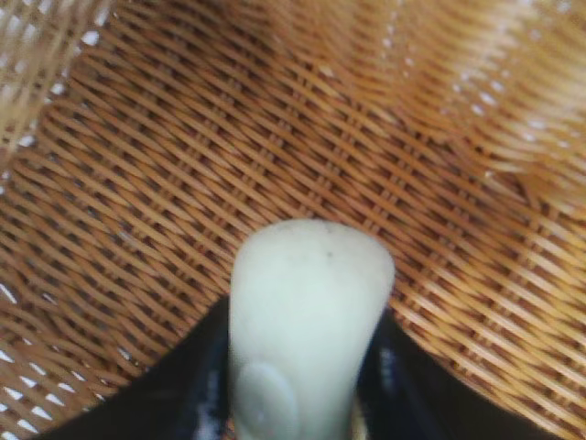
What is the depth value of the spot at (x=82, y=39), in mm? About 167 millimeters
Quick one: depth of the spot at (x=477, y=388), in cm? About 8.0 centimeters
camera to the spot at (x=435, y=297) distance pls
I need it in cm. About 14.9 centimeters
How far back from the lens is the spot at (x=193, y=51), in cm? About 16.4 centimeters
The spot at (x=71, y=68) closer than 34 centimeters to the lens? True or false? True
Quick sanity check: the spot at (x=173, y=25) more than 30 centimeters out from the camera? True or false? False
